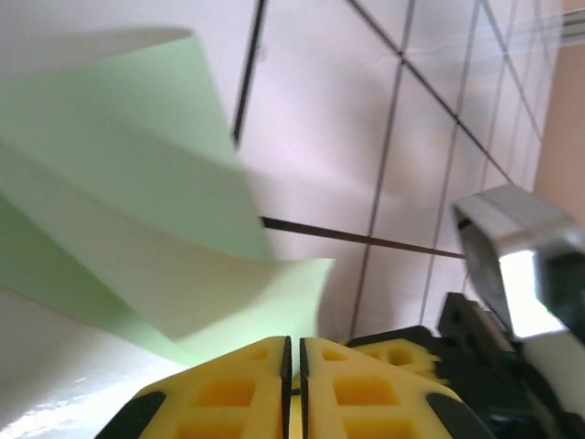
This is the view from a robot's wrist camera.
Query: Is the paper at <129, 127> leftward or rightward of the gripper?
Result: Aligning the TCP with the paper at <129, 127> requires a shift to the left.
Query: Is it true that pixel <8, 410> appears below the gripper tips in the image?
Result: Yes.
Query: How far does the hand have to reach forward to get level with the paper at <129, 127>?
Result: The fingertips would draw even with the paper at <129, 127> after a forward move of 2.4 centimeters.
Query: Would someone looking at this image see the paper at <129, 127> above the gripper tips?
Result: Yes.
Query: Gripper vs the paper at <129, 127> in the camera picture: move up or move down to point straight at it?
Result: To point right at the paper at <129, 127>, the image-frame shift for the gripper is up.
